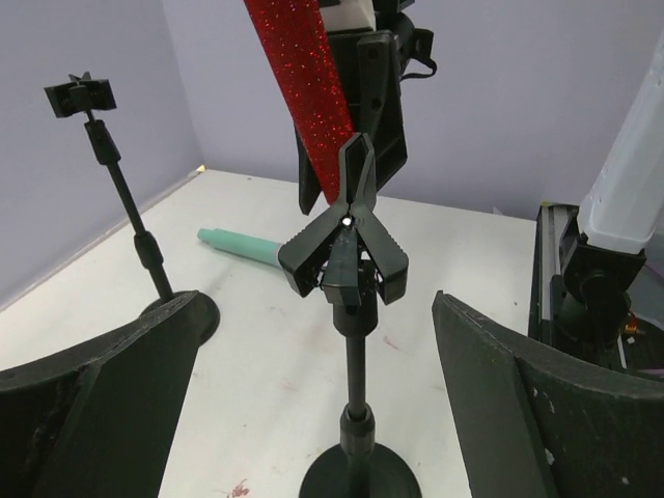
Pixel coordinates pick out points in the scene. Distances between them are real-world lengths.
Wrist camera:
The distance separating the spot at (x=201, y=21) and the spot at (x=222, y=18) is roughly 4.9 centimetres.
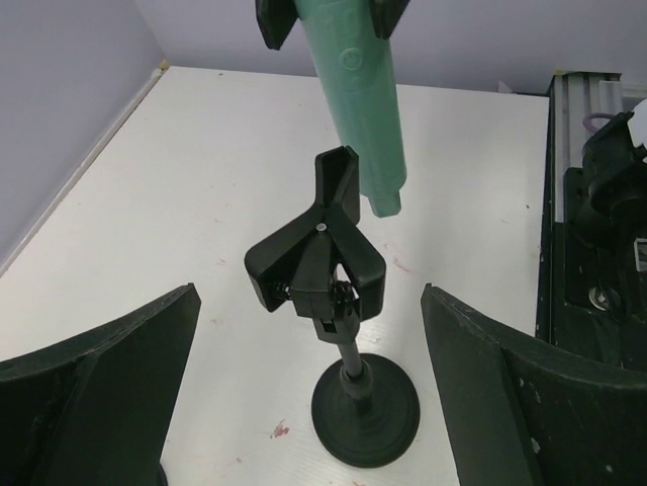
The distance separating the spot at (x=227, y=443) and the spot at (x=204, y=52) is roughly 71.4 centimetres.
